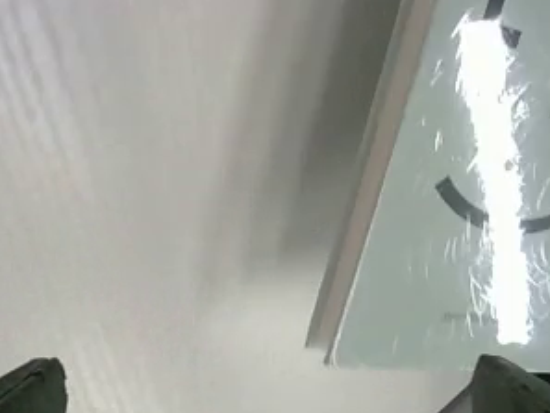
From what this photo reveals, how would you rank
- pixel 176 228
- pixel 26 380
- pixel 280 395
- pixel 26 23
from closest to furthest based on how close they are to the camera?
1. pixel 26 380
2. pixel 26 23
3. pixel 176 228
4. pixel 280 395

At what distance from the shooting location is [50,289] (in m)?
0.218

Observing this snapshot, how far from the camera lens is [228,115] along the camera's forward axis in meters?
0.245

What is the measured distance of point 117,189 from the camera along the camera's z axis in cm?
22.3

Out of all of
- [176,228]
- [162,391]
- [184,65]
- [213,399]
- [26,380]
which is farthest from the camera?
[213,399]

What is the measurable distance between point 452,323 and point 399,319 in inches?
1.00

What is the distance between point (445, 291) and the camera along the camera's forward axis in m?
0.260

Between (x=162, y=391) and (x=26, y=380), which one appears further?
(x=162, y=391)

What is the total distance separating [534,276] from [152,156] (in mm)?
152

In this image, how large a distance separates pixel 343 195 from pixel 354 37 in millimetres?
65

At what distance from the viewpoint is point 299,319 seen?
1.039ft

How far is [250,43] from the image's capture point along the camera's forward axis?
24.2 centimetres

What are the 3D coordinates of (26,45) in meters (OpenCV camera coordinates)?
(-0.063, -0.041, 0.188)

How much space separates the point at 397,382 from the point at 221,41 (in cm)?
24.9

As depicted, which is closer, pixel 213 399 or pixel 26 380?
pixel 26 380

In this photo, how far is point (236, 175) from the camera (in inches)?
10.15

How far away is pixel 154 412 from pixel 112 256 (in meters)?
0.075

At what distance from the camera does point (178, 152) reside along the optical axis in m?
0.235

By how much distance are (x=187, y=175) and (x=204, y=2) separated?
0.054m

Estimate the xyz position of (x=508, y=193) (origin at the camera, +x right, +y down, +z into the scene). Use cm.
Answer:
(8.2, -0.4, 25.8)

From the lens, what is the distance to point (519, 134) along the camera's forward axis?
0.825ft

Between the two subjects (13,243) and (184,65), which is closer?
(13,243)

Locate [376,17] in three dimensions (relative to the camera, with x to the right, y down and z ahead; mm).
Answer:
(38, -70, 282)
